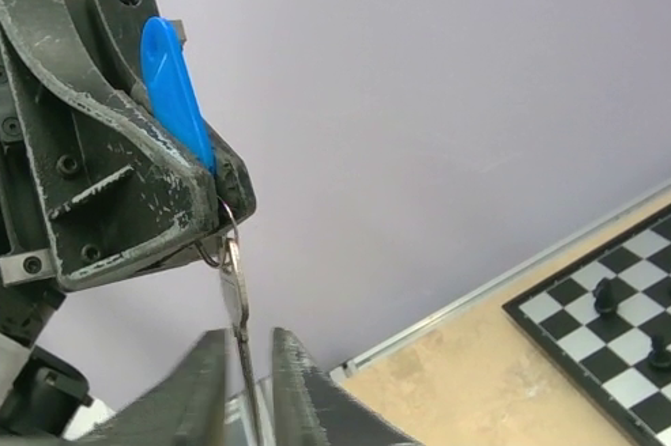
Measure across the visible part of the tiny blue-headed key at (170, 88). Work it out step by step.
Actual size ≈ 3.4 cm
Opposite edges: (149, 20), (188, 148)
Size in the image = √((188 − 149)² + (148 − 20)²) = 134 px
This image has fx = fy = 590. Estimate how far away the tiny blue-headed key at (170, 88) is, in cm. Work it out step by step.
Depth = focal length × actual size ÷ size in the image = 590 × 3.4 ÷ 134 = 15.0 cm
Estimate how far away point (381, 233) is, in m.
0.784
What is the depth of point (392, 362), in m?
0.794
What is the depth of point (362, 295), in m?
0.832
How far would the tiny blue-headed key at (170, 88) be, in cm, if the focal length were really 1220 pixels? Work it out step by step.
Depth = focal length × actual size ÷ size in the image = 1220 × 3.4 ÷ 134 = 31.0 cm
